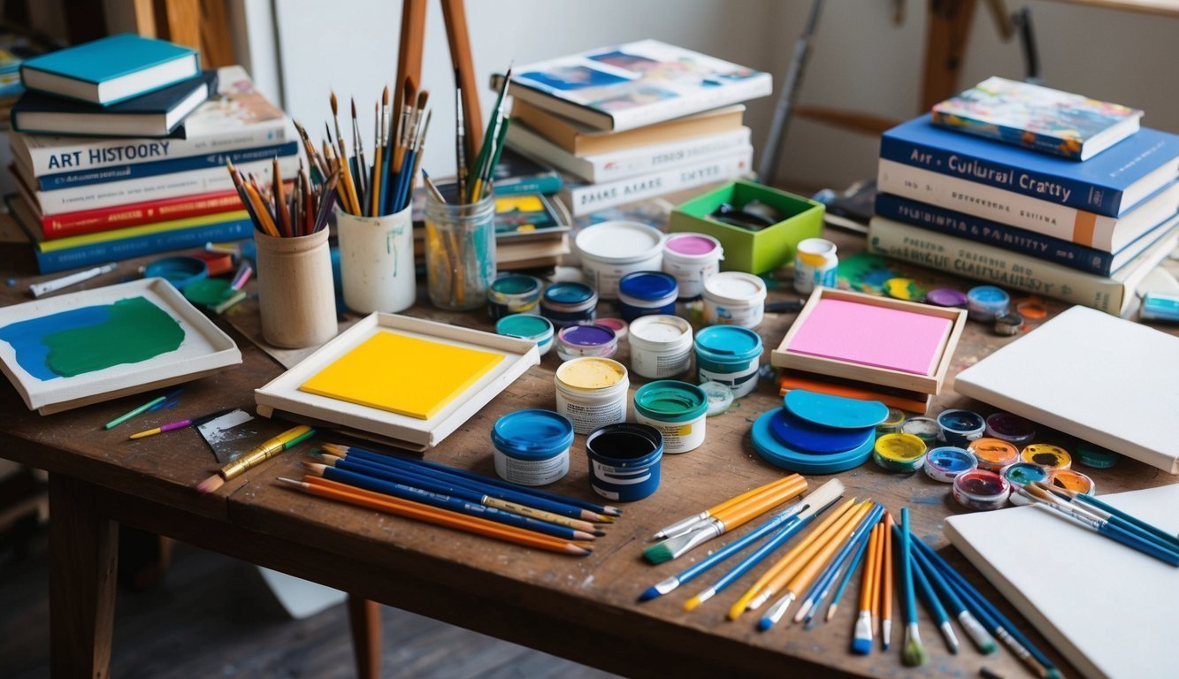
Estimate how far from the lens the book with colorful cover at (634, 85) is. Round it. Maybe 1.4 m.
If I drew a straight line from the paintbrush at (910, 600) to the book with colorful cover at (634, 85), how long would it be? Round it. My estimate is 0.6 m.
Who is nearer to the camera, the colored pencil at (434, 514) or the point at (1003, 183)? The colored pencil at (434, 514), I think.
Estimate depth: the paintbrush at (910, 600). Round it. It's roughly 0.9 m from the lens.
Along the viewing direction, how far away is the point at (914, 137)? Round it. Roughly 1.2 m from the viewpoint.
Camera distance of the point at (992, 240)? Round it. It's 1.2 m away.
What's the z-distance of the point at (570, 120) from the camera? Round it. 1.3 m from the camera.
